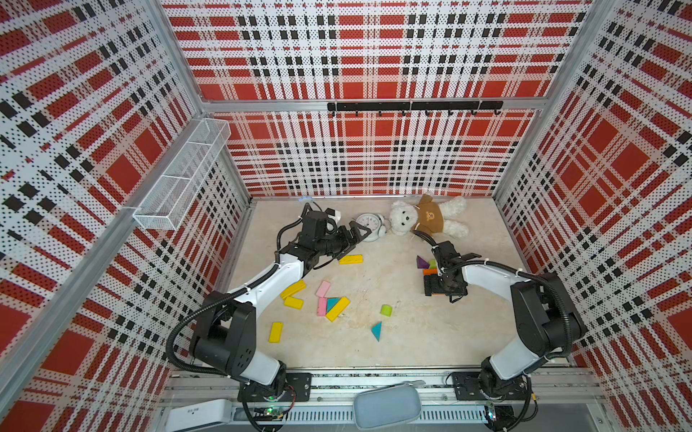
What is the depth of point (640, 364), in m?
0.635
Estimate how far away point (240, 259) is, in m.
1.040
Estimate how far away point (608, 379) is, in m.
0.720
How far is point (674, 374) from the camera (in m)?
0.569
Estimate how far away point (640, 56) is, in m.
0.629
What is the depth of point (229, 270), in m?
1.021
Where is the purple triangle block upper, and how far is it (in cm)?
(421, 264), 98.2 cm
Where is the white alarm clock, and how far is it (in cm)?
(374, 222), 109.0 cm
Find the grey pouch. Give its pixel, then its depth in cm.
(377, 407), 69.2 cm
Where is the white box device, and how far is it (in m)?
(191, 415), 0.651 m
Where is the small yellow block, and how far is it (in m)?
(293, 303), 0.907 m
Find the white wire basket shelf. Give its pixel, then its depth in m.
(164, 206), 0.695 m
